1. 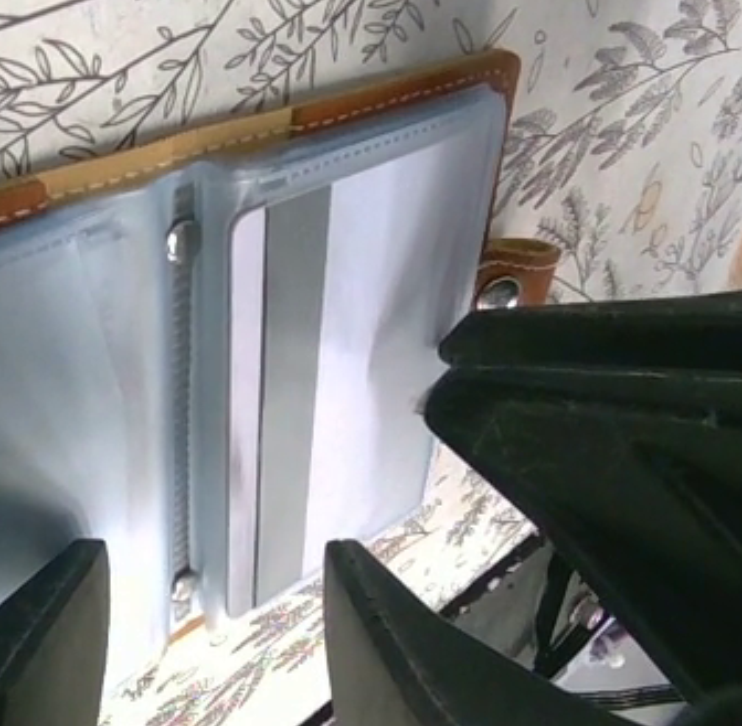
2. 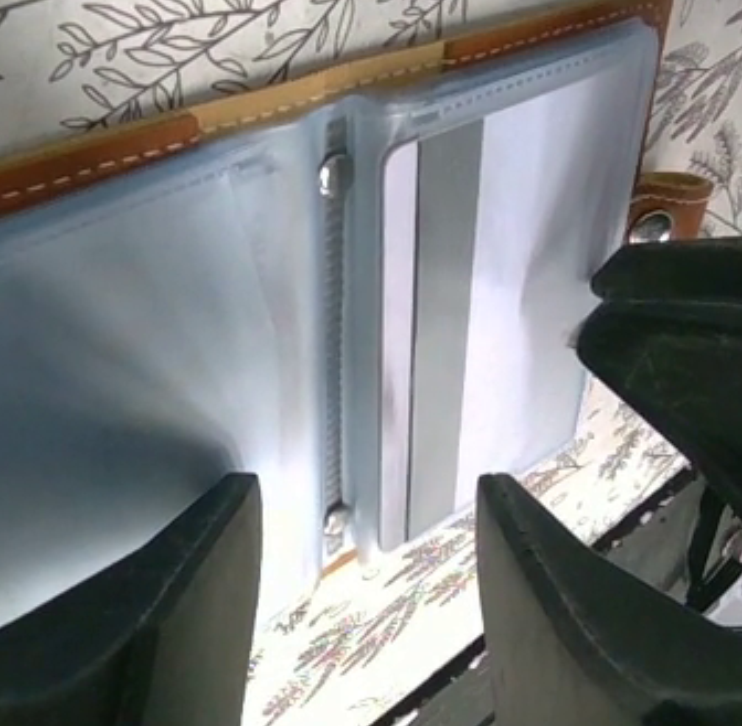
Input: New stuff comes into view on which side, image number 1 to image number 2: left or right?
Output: left
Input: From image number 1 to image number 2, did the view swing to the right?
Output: no
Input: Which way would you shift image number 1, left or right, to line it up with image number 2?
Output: right
